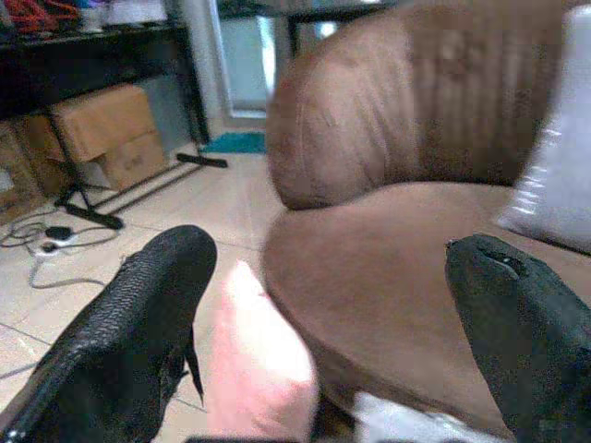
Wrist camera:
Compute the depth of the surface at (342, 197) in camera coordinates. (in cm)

roughly 74.3 cm

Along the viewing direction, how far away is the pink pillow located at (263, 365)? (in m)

roughly 0.493 m

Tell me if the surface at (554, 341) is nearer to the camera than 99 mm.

yes

